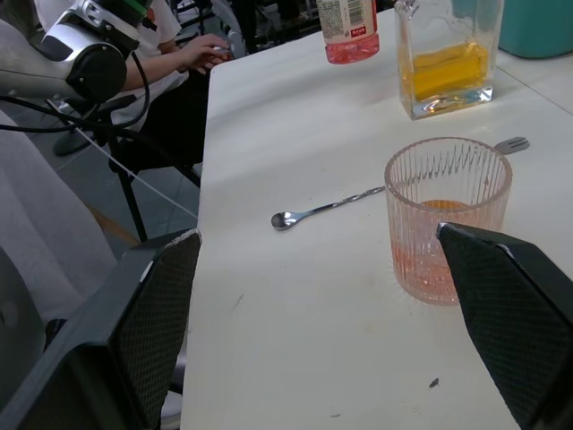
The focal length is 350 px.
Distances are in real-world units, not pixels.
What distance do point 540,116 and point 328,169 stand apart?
221 millimetres

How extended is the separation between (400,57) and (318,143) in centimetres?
13.1

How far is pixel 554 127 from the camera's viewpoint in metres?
0.337

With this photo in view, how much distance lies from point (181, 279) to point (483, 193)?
20.1cm

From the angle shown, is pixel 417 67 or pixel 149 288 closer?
pixel 149 288

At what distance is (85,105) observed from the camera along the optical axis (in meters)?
0.413

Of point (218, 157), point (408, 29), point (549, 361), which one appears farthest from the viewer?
point (218, 157)

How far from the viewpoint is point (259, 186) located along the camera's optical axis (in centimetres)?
39.1

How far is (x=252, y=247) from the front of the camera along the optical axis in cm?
32.8

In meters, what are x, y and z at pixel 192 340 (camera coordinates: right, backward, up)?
(-0.074, -0.275, -0.102)

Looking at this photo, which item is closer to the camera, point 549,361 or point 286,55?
point 549,361

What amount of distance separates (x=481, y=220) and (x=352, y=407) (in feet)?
0.439

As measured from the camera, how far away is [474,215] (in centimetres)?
18.4

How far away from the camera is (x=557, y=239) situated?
0.835ft

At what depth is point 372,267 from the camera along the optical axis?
0.921 feet

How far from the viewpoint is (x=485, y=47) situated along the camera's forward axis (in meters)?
0.354

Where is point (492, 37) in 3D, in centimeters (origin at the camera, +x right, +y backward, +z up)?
(20.5, -34.7, 17.2)

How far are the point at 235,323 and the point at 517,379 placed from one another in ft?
0.753

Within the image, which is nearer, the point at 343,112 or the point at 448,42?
the point at 448,42

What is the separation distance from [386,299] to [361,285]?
2.2 cm

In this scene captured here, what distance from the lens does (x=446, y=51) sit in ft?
1.184

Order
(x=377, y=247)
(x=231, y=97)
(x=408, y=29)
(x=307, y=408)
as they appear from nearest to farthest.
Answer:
(x=307, y=408), (x=377, y=247), (x=408, y=29), (x=231, y=97)

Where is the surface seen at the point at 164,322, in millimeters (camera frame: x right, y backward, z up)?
(-26, -74, -24)
